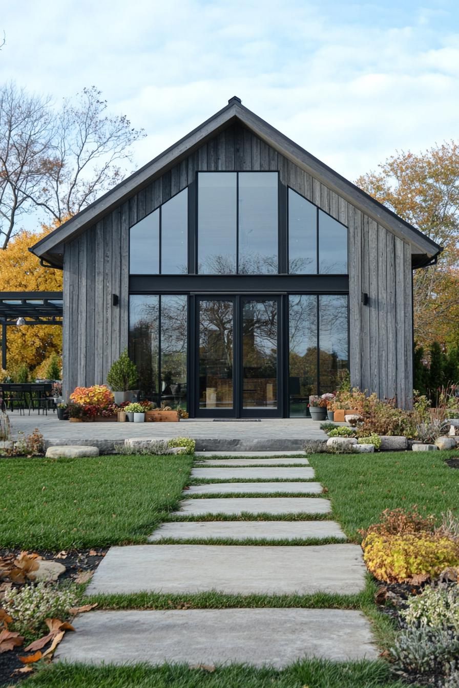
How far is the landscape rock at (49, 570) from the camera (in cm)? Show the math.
Edge pixels: (34, 571), (65, 571)
Physical size ≈ 17.6 cm
Size in the image = 65 − 34 = 31 px
Focal length ≈ 670 px
Distance from the camera = focal length × physical size ÷ size in the image = 670 × 17.6 ÷ 31 = 380.4 cm
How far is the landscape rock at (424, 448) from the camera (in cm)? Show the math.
Edge pixels: (411, 447), (437, 447)
Physical size ≈ 36.5 cm
Size in the image = 437 − 411 = 26 px
Distance from the camera = focal length × physical size ÷ size in the image = 670 × 36.5 ÷ 26 = 940.6 cm
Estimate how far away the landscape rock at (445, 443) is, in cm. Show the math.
Edge pixels: (434, 443), (455, 443)
Physical size ≈ 30.4 cm
Size in the image = 455 − 434 = 21 px
Distance from the camera = focal length × physical size ÷ size in the image = 670 × 30.4 ÷ 21 = 969.9 cm
